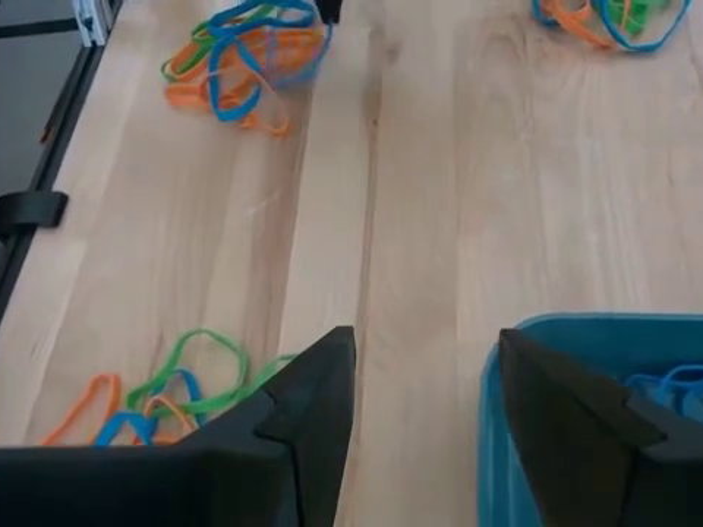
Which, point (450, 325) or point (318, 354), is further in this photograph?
point (450, 325)

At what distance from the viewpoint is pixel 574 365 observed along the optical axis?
3.29 inches

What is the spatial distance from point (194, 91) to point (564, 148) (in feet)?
0.830

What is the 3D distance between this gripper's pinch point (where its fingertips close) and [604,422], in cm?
4.8

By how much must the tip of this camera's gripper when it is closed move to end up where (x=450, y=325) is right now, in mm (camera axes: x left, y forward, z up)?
(-32, 129, -12)

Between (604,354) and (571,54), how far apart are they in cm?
19.9

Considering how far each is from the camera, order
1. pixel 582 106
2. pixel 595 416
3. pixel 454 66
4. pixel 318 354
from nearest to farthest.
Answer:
1. pixel 595 416
2. pixel 318 354
3. pixel 582 106
4. pixel 454 66

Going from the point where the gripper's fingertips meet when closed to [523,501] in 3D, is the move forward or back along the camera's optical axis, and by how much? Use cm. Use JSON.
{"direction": "forward", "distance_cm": 8.6}

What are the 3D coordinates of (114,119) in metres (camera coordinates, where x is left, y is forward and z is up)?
(0.172, 0.357, 0.105)

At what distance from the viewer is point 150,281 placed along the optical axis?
11.45 inches

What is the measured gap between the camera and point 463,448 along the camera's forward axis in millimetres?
213

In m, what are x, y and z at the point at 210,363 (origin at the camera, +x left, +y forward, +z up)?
(0.075, 0.260, -0.054)

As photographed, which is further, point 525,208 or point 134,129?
point 134,129

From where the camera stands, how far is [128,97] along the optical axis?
1.192 ft

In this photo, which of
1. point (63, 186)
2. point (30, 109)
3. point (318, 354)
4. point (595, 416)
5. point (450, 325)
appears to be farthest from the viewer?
point (30, 109)

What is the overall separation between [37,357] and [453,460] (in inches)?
9.60

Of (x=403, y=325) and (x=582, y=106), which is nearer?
(x=403, y=325)

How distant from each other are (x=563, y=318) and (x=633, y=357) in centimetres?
4.8

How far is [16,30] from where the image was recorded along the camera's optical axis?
1924mm

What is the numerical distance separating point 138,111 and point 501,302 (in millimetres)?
290

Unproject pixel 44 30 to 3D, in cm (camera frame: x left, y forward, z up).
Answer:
(117.1, 188.6, 89.4)

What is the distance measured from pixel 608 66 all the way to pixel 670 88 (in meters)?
0.037

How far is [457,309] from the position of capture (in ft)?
0.785

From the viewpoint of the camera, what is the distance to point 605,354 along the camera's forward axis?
0.187 metres

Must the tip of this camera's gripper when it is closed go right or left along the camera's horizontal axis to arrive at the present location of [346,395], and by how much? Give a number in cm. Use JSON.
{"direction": "left", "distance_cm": 1.9}

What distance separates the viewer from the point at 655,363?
18.8 centimetres

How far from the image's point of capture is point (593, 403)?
0.068 m
